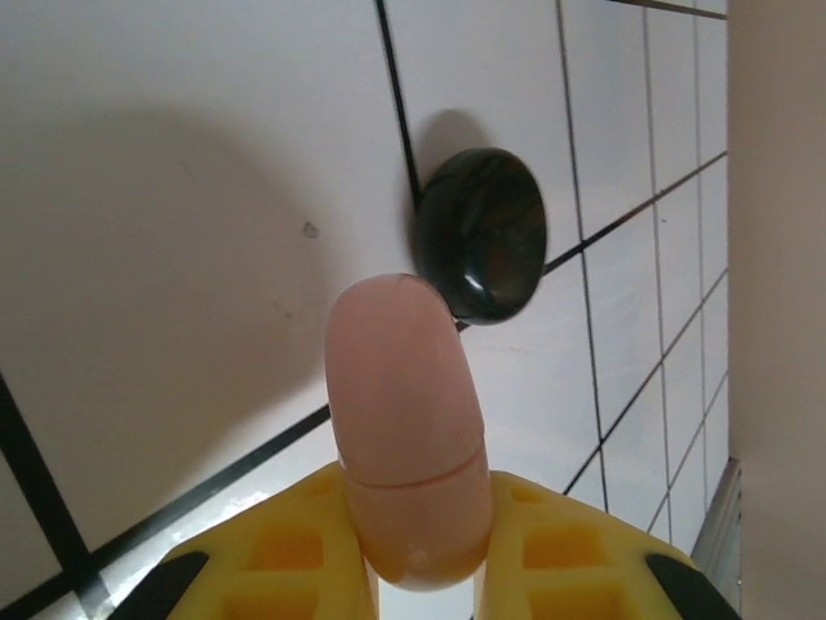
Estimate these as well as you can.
<question>The round black case at 480,233 or the pale pink oval charging case at 403,413: which one is nearer the camera?
a) the round black case
b) the pale pink oval charging case</question>
<answer>b) the pale pink oval charging case</answer>
<question>The pale pink oval charging case at 403,413 width?
a) 7.7 centimetres
b) 3.9 centimetres
c) 2.0 centimetres</question>
<answer>c) 2.0 centimetres</answer>
<question>how big is the pale pink oval charging case at 403,413 lengthwise
a) 8.1 centimetres
b) 4.3 centimetres</question>
<answer>b) 4.3 centimetres</answer>
